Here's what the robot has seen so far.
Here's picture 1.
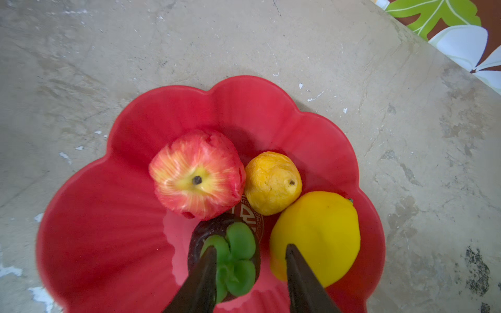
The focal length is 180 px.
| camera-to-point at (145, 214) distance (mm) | 155 |
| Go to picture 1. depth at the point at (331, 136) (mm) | 175 |
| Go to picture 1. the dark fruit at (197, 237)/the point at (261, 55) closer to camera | dark fruit at (197, 237) |
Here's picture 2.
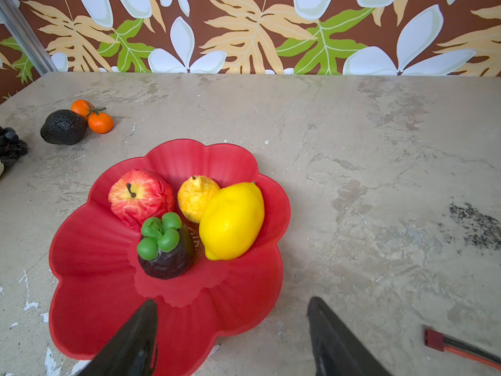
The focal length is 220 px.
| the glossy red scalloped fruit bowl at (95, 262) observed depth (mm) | 233 |
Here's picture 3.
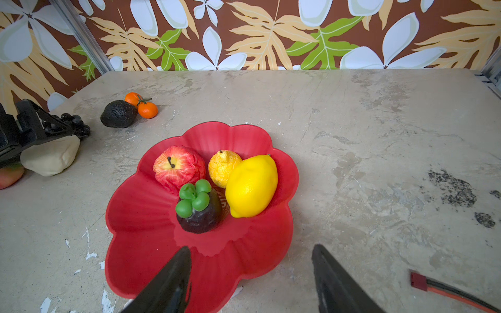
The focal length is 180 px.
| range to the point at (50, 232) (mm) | 279 |
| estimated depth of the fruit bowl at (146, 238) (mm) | 230 |
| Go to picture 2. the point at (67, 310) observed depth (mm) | 184 |
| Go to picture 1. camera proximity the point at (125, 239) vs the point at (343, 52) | point at (125, 239) |
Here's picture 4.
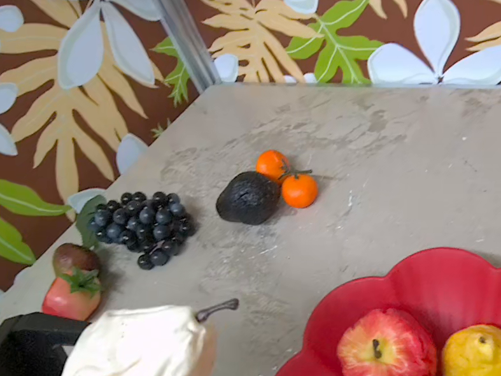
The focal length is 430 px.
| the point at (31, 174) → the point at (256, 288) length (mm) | 436 |
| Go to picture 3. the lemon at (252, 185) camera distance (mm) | 214 |
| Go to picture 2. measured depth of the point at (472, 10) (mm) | 422 |
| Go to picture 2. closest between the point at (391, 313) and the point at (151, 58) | point at (391, 313) |
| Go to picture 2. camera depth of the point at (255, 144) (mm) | 374 |
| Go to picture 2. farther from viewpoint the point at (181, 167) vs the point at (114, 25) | point at (114, 25) |
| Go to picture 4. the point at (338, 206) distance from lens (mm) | 493 |
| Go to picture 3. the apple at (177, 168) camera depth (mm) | 244 |
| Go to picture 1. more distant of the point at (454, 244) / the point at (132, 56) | point at (454, 244) |
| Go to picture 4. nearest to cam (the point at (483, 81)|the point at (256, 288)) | point at (256, 288) |
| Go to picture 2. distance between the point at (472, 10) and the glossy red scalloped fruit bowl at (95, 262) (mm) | 702 |
